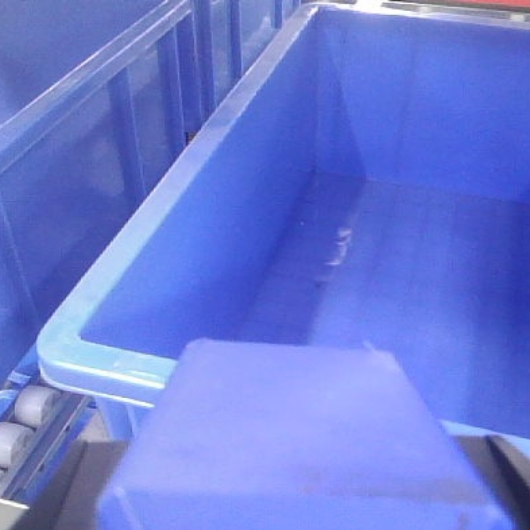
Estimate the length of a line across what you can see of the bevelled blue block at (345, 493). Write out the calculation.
Actual span ≈ 3.9 cm
Edges: (104, 493), (488, 493)
Span in pixels = 488 − 104 = 384 px
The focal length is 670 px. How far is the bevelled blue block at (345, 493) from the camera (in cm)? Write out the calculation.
Depth = focal length × actual span ÷ span in pixels = 670 × 3.9 ÷ 384 = 6.8 cm
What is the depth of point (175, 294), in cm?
39.4
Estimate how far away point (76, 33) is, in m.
0.70
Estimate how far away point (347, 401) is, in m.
0.09
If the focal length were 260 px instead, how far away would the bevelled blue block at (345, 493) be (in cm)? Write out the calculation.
Depth = focal length × actual span ÷ span in pixels = 260 × 3.9 ÷ 384 = 2.6 cm
